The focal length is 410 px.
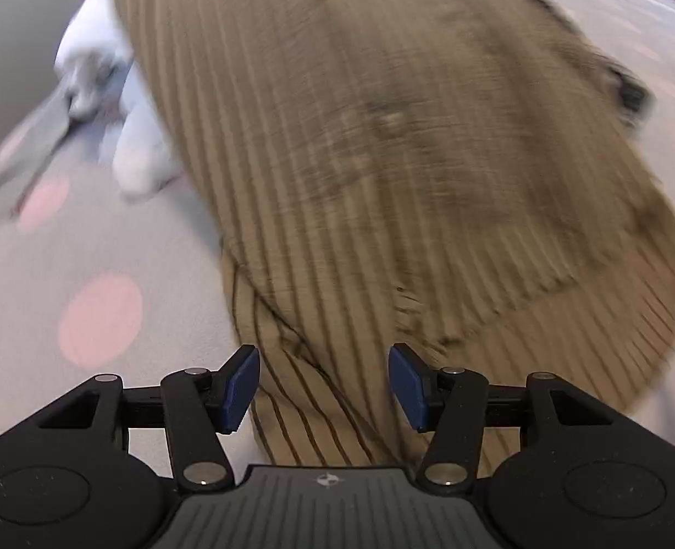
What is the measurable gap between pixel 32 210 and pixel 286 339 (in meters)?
0.25

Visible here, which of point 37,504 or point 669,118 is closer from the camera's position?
point 37,504

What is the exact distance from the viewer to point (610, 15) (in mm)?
563

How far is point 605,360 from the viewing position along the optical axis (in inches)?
7.23

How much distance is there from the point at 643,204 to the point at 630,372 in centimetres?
11.1

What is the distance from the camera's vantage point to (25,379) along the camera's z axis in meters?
0.19

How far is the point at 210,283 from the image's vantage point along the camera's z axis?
0.22m

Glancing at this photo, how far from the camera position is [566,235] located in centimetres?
20.6

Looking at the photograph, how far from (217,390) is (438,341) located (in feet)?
0.39

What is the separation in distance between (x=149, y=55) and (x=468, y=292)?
0.20 meters

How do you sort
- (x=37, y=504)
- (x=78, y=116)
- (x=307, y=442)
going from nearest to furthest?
(x=37, y=504), (x=307, y=442), (x=78, y=116)

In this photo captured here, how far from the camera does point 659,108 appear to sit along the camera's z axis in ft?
1.18

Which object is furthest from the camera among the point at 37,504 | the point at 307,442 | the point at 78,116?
the point at 78,116

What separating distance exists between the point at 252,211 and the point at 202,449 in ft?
0.42

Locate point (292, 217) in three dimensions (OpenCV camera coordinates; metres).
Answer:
(-0.020, -0.025, 0.180)

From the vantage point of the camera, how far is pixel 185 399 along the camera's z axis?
8.6 cm

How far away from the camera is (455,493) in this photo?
5.5cm

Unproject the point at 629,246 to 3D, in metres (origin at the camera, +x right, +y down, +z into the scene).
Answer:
(0.186, -0.015, 0.212)

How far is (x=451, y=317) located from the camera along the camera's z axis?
7.53 inches

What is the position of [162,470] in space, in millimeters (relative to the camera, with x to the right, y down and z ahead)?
(-88, 101, 177)

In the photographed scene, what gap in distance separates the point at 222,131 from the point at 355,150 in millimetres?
63

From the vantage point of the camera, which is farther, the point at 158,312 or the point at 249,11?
the point at 158,312

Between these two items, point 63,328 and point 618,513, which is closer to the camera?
point 618,513
